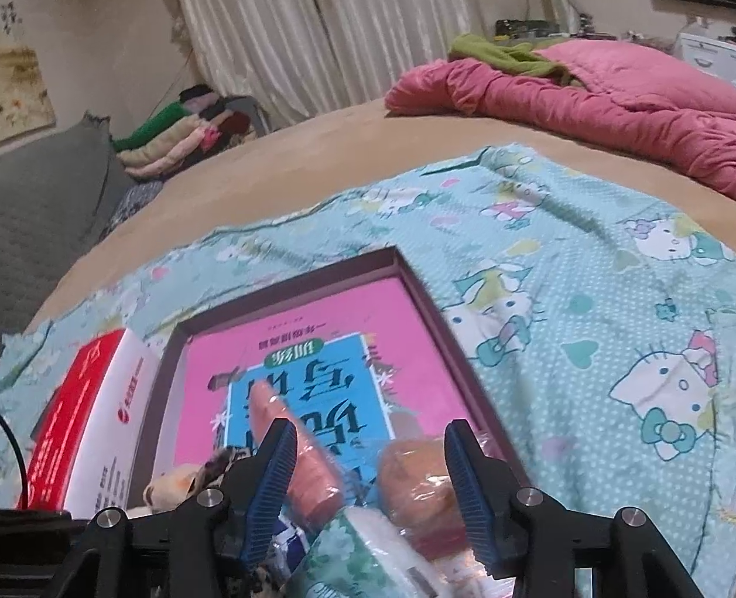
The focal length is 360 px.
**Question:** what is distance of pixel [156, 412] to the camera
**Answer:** Approx. 23.7 cm.

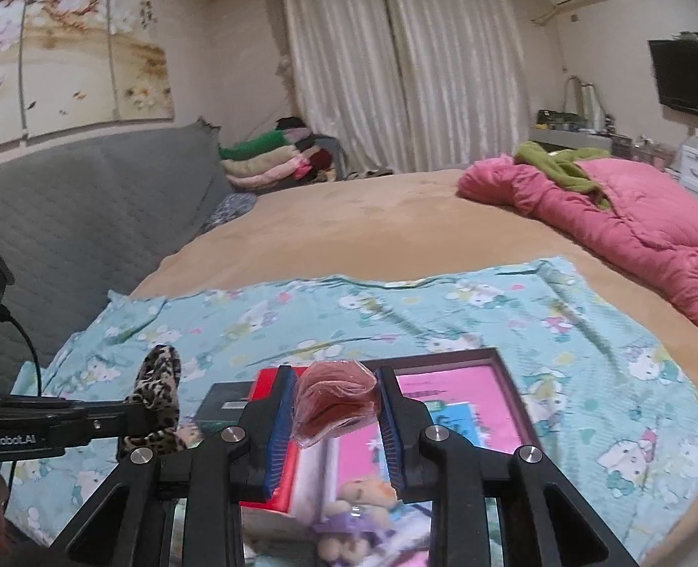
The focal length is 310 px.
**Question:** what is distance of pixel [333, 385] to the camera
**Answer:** Approx. 10.9 cm.

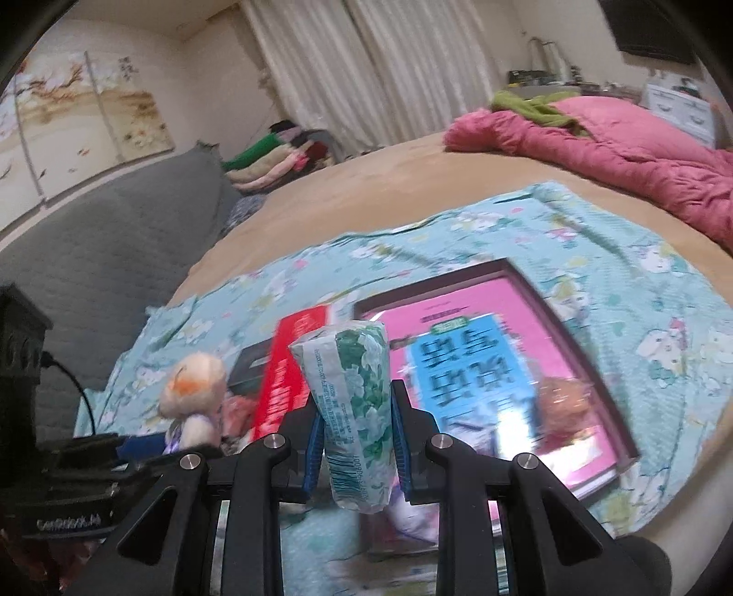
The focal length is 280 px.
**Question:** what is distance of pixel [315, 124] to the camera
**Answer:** Approx. 223.3 cm.

